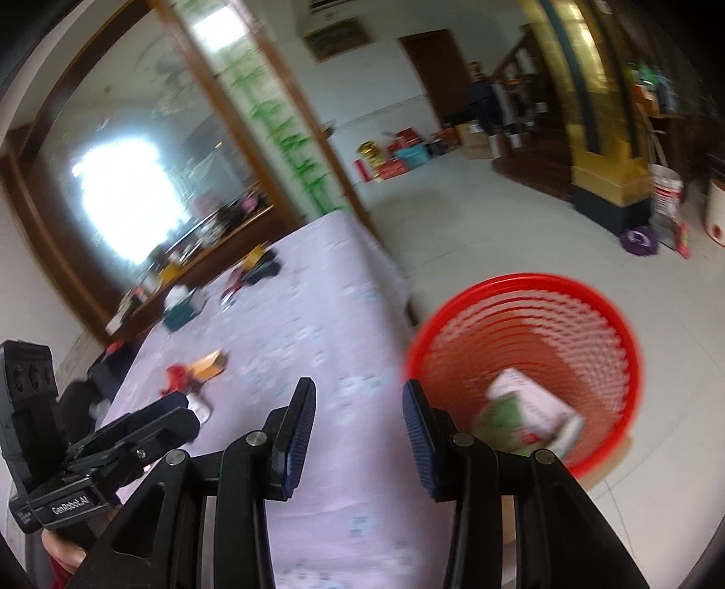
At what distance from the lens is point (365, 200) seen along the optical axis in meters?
3.35

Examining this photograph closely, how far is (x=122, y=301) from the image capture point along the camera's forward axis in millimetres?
1116

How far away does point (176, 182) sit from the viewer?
3.247ft

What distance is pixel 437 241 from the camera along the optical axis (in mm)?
1908

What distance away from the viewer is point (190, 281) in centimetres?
102.5

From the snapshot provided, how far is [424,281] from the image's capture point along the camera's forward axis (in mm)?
1649

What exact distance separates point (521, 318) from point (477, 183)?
2651 millimetres

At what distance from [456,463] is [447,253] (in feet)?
6.02

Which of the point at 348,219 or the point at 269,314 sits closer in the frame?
the point at 269,314

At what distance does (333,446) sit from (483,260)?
5.167 ft

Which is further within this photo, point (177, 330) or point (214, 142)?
point (214, 142)

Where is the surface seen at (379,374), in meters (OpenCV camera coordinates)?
(0.022, 0.062, 0.280)

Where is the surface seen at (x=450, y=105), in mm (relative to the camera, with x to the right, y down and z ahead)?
(1515, -3385, 3426)

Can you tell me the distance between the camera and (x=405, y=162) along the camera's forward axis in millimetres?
3614

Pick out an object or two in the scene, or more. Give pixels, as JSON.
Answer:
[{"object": "red mesh basket", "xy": [567, 326]}]

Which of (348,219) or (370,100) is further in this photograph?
(370,100)

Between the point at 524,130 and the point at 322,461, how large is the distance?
3.25 metres

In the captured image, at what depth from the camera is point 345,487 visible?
201 mm
